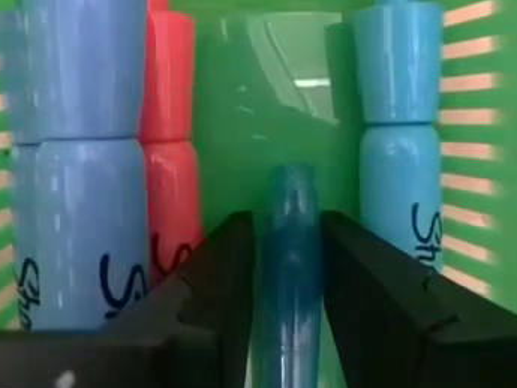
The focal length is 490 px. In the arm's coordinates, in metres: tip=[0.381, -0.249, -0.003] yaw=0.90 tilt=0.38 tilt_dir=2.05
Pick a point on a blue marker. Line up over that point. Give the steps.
Blue marker: pixel (289, 253)
Going straight down, the gripper lands at: (288, 237)
Offset right in the picture ≈ -0.003 m
Offset up in the picture ≈ -0.001 m
Picture right, in the arm's axes = (cos(yaw), sin(yaw)) = (cos(0.90), sin(0.90)) = (0.622, 0.783)
Picture up, in the arm's axes = (-sin(yaw), cos(yaw)) = (-0.783, 0.622)
Move = offset right * picture right + offset up * picture up = -0.003 * (0.622, 0.783) + (-0.001) * (-0.783, 0.622) = (-0.001, -0.003) m
Target = tip + move = (0.381, -0.249) + (-0.001, -0.003) = (0.380, -0.252) m
Distance to move = sqrt((-0.001)^2 + (-0.003)^2) = 0.003 m
Lined up before the move (within 0.02 m)? 0.003 < 0.02, so yes
